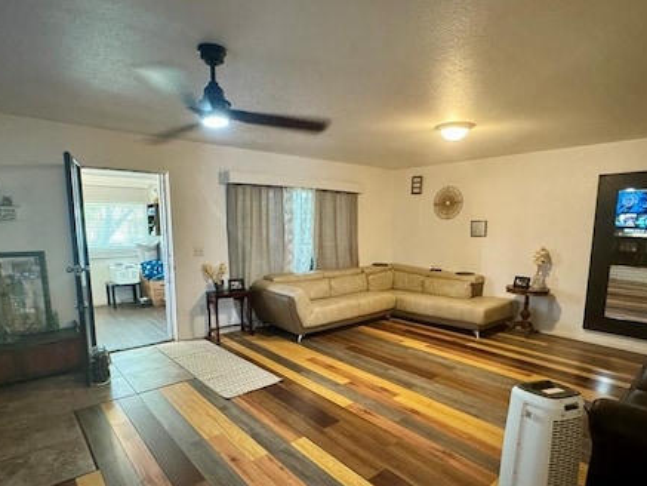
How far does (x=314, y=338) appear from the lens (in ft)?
15.3

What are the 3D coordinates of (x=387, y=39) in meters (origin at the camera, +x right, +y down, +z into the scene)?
(0.33, -1.03, 2.06)

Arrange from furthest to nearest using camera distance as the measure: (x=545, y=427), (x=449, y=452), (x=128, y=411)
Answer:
(x=128, y=411) > (x=449, y=452) > (x=545, y=427)

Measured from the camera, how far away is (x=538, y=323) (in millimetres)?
4950

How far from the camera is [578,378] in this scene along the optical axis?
133 inches

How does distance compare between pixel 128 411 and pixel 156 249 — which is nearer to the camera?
pixel 128 411

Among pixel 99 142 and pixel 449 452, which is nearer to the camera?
pixel 449 452

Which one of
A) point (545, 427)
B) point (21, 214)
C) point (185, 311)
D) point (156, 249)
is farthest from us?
point (156, 249)

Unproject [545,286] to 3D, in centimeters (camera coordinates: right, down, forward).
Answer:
(295, 62, 486)

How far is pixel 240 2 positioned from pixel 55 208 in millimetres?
3100

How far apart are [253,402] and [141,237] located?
527 cm

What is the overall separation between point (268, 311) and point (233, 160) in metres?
2.01

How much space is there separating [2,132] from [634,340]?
6.86 meters

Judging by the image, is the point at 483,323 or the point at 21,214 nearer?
the point at 21,214

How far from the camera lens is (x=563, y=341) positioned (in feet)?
14.8

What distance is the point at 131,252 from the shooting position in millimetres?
6927

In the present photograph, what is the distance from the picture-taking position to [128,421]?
2.62 m

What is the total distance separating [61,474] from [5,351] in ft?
5.85

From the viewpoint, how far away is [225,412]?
2.74 m

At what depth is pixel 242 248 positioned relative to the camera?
502 centimetres

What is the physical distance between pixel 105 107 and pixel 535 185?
4.95 m

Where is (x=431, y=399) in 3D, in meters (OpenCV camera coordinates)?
(0.90, 1.32, 2.95)

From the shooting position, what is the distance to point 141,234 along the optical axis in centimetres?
709
